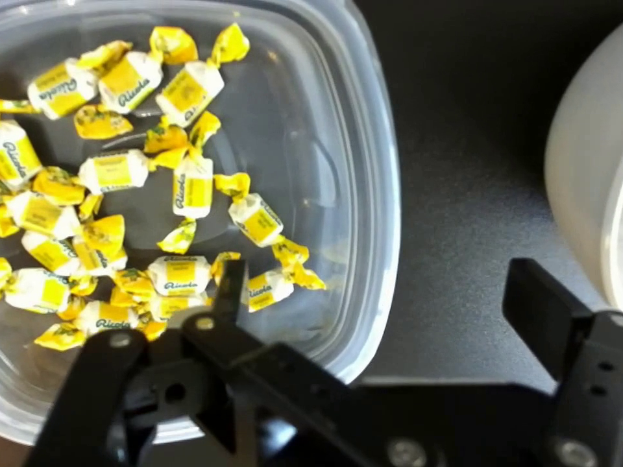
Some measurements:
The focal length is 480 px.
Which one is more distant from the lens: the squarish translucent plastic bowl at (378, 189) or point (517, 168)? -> point (517, 168)
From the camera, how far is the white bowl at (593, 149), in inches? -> 6.6
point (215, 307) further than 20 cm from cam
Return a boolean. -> false
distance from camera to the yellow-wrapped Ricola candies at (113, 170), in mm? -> 182
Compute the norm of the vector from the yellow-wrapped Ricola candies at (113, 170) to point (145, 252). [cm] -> 4.1
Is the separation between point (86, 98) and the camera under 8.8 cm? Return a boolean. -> false
